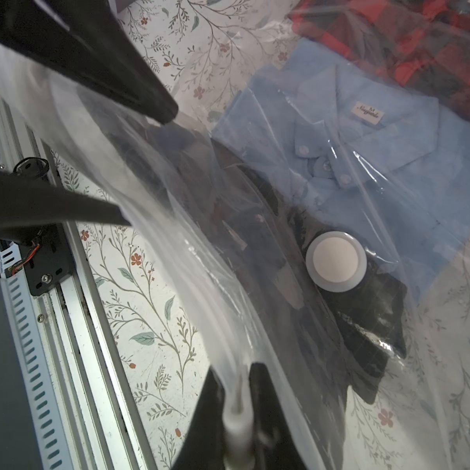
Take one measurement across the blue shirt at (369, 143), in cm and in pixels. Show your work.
Real size ≈ 16.9 cm
Edges: (315, 217), (410, 90)
Apparent size = √((410 − 315)² + (217 − 90)²) = 159 px
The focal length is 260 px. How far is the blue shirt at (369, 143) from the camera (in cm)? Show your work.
Depth = focal length × real size ÷ apparent size = 260 × 16.9 ÷ 159 = 27.6 cm
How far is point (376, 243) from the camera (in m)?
0.278
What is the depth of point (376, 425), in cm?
25.5
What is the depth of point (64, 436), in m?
0.324
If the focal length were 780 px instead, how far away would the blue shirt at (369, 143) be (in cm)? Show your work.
Depth = focal length × real size ÷ apparent size = 780 × 16.9 ÷ 159 = 82.9 cm
